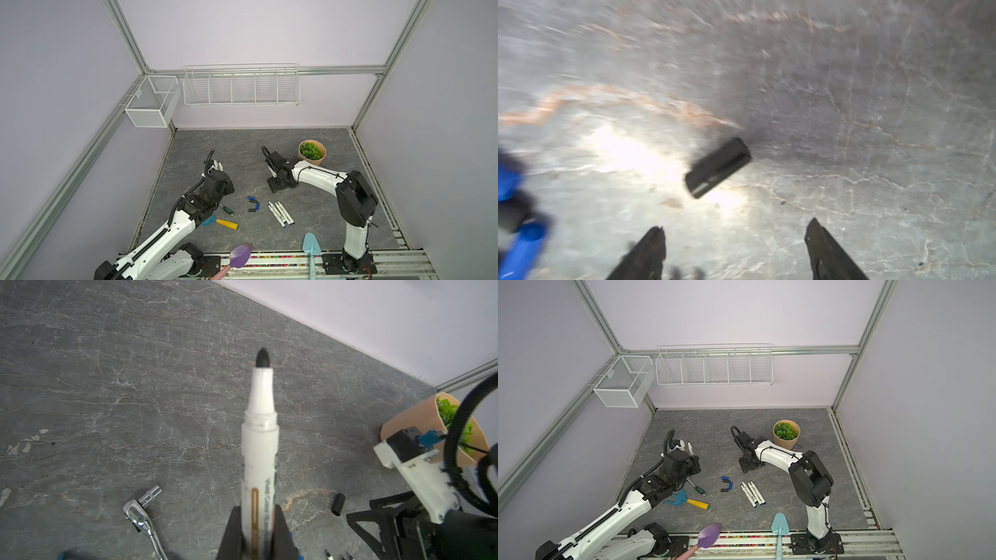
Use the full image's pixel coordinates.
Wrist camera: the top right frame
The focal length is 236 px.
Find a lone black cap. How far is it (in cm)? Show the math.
Pixel: (718, 167)
Edges: (686, 188), (746, 144)
Span in the image = sqrt((746 - 686)^2 + (188 - 144)^2) = 74 px
Actual span: about 3.6 cm
Depth = focal length * actual span / span in the image = 236 * 3.6 / 74 = 11.5 cm
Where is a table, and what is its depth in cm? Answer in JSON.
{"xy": [906, 85], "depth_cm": 11.6}
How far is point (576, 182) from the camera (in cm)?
12.9
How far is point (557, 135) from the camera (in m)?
0.12
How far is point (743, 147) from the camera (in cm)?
11.8
